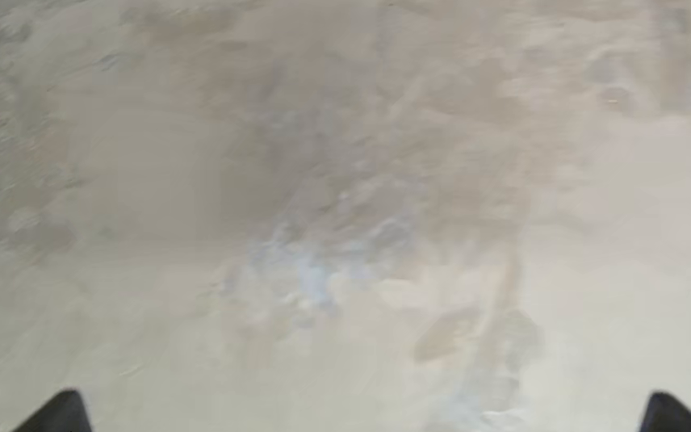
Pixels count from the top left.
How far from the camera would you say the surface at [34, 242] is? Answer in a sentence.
Measured from the camera, the surface at [34, 242] is 24 cm away.

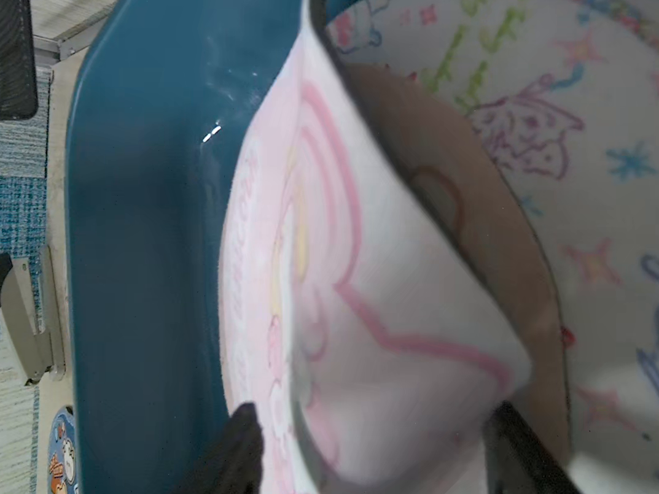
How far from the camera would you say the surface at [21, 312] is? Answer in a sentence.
Measured from the camera, the surface at [21, 312] is 52 cm away.

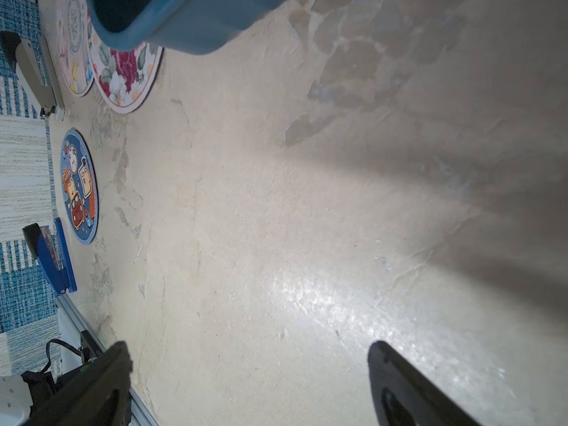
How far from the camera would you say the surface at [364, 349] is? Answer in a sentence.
Measured from the camera, the surface at [364, 349] is 16 cm away.

